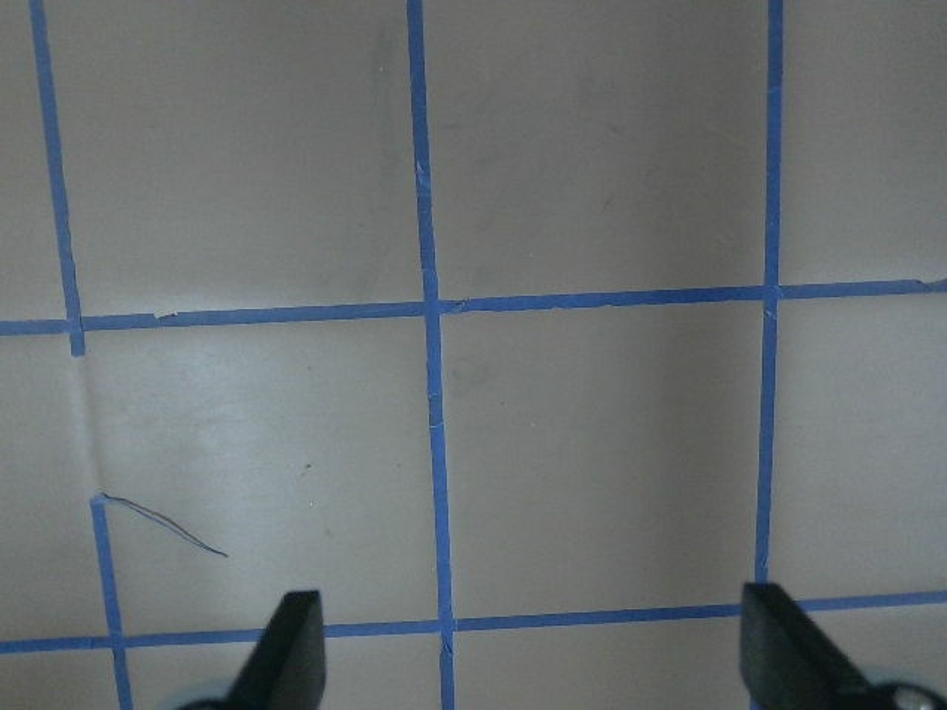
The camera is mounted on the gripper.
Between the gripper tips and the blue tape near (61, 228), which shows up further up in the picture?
the blue tape near (61, 228)
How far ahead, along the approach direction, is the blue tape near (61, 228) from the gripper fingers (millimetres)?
312 mm
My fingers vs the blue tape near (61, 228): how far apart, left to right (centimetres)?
29.4 cm to the left
